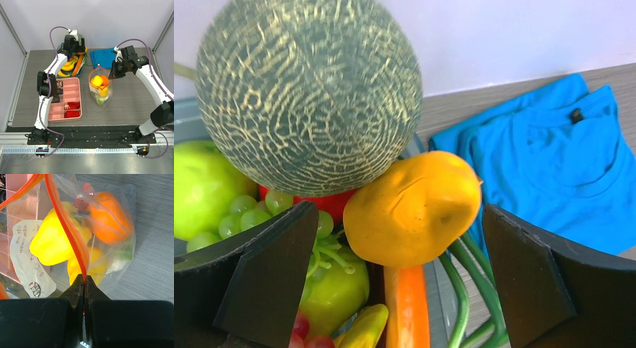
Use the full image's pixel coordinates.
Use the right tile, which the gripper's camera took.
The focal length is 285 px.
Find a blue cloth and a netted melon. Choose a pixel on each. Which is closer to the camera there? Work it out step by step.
Blue cloth: at (549, 159), depth ≈ 32.3 cm
Netted melon: at (307, 87), depth ≈ 11.4 cm
Compare the depths: 11.4 < 32.3
Closer to the camera: netted melon
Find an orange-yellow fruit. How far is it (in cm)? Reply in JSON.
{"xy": [413, 210], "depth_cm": 15.1}
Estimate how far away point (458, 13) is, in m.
0.222
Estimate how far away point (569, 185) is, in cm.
32.3
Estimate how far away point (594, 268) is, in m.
0.064
